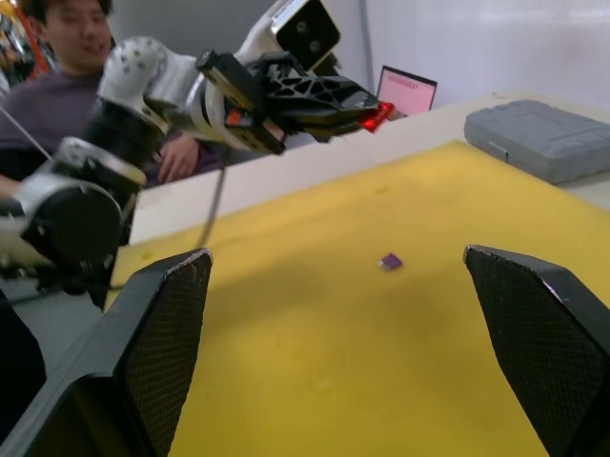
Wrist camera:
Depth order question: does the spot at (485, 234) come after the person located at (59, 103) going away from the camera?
No.
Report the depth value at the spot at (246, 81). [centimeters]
It's roughly 23.0 centimeters from the lens.
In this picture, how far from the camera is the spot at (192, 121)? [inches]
The depth is 12.2 inches.
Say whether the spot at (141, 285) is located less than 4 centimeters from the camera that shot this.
No.
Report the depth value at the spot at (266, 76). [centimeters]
Its depth is about 24.5 centimeters.
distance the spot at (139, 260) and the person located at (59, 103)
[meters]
The distance is about 0.642 meters.
